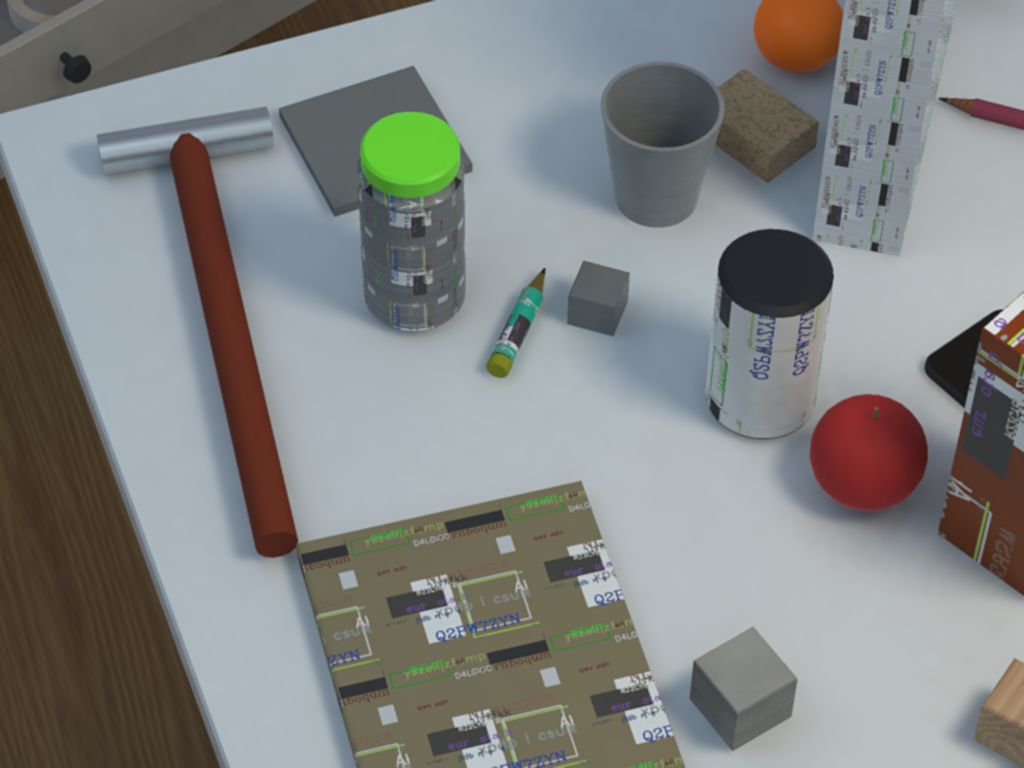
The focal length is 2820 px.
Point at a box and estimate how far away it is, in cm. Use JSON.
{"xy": [763, 127], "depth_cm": 179.9}
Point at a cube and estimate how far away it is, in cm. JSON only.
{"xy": [598, 298], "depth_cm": 170.4}
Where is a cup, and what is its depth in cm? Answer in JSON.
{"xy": [660, 122], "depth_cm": 178.4}
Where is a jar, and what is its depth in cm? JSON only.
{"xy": [412, 221], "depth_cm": 163.9}
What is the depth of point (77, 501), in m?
2.630
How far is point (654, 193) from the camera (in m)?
1.747
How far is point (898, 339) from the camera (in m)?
1.725
